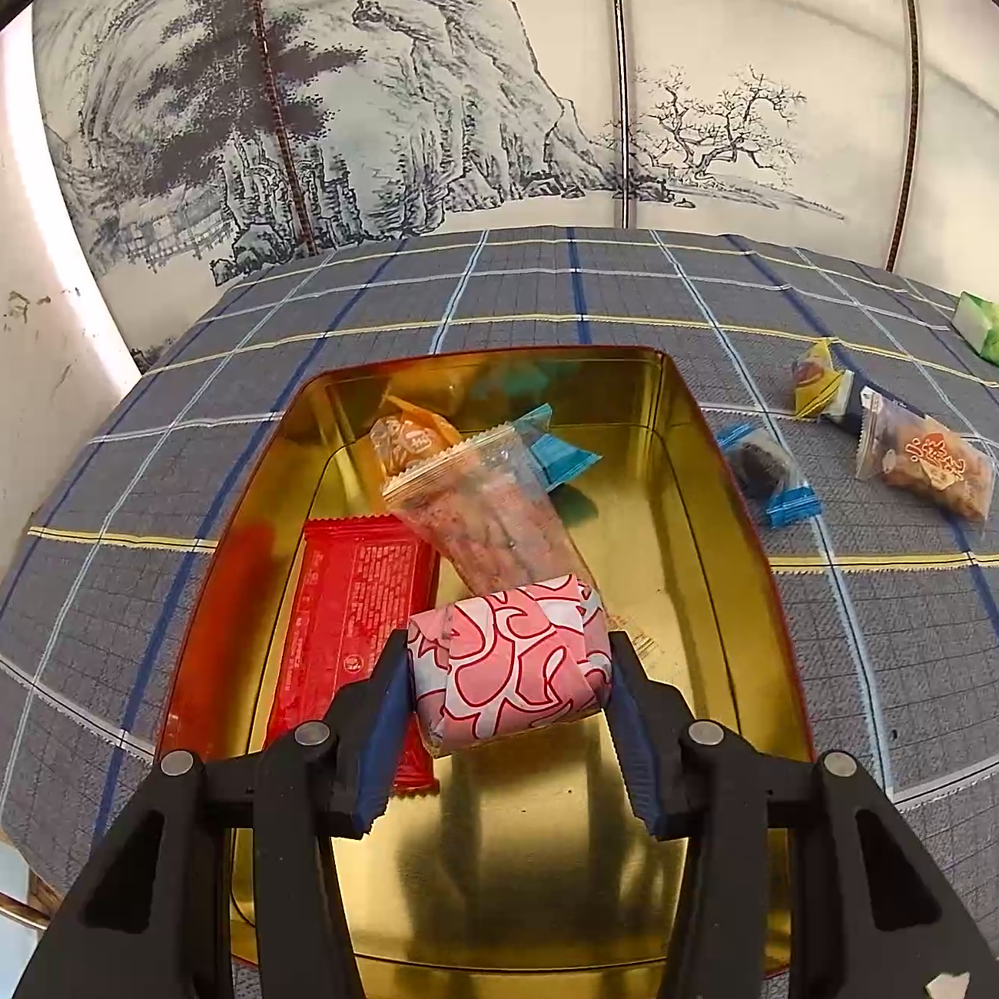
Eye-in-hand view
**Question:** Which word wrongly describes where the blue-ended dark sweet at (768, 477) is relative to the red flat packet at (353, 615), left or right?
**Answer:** Left.

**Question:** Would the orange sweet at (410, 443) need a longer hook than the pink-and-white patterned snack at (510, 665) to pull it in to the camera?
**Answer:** Yes.

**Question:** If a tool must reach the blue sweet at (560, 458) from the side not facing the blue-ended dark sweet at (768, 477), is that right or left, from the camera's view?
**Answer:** Left.

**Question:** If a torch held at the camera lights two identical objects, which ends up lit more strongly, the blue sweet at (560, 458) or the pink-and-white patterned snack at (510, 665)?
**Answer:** The pink-and-white patterned snack.

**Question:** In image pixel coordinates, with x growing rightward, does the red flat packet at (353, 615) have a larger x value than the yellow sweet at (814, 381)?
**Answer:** No.

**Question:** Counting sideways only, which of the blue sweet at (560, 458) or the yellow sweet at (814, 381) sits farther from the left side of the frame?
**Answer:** The yellow sweet.

